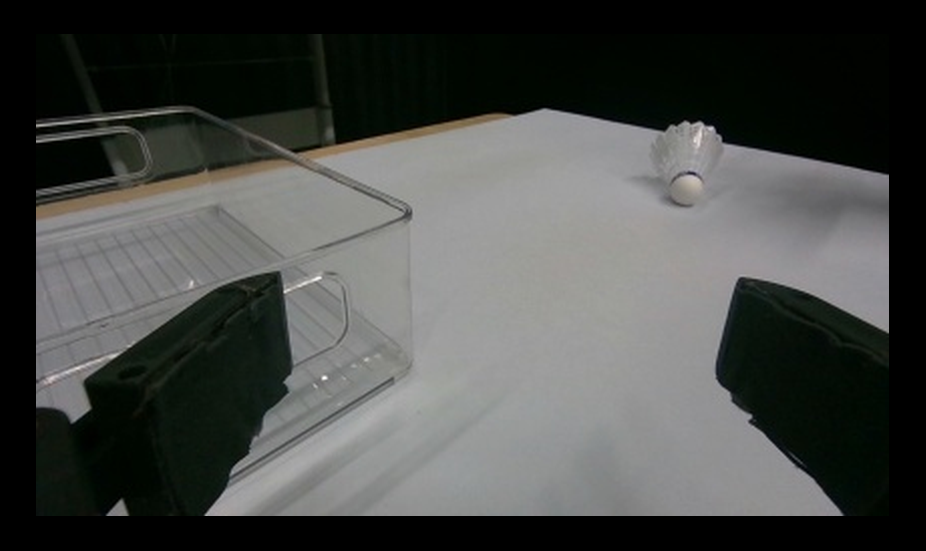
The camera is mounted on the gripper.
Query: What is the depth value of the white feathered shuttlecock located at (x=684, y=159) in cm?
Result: 39.2 centimeters
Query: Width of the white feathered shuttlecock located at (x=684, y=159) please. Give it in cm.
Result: 5.8 centimeters
